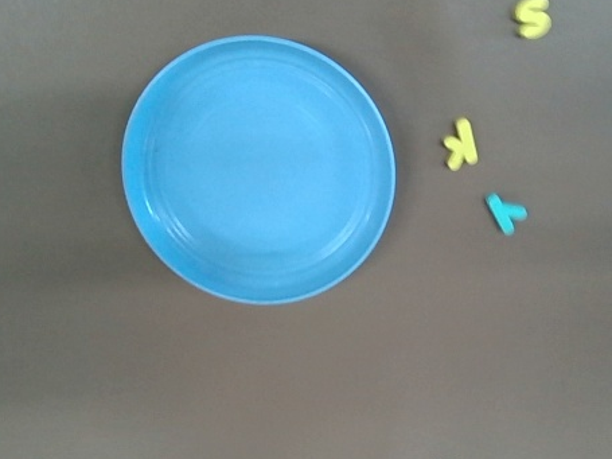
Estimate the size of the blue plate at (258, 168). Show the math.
True size ≈ 19.7 cm
Opposite edges: (121, 169), (396, 169)
Size in the image = 396 − 121 = 275 px
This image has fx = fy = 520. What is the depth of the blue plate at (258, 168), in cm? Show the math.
Distance = focal length × true size ÷ size in the image = 520 × 19.7 ÷ 275 = 37.3 cm
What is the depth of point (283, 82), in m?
0.365
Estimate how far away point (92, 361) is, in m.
0.473
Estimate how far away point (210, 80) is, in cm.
36.3
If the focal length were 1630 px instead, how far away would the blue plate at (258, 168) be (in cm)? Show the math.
Distance = focal length × true size ÷ size in the image = 1630 × 19.7 ÷ 275 = 116.8 cm
